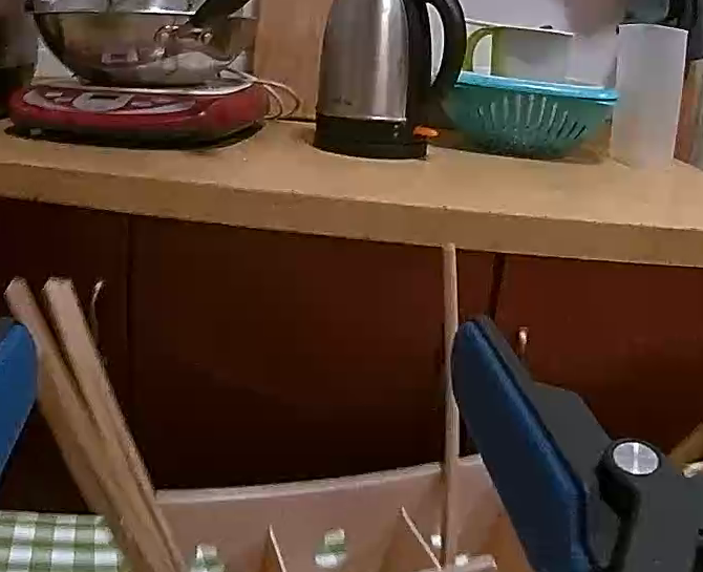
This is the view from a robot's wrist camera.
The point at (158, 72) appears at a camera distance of 76.0 cm.
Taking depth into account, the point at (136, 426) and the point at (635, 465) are 69.6 cm apart.
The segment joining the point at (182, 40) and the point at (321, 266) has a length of 35.3 cm.
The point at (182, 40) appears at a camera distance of 73.7 cm.
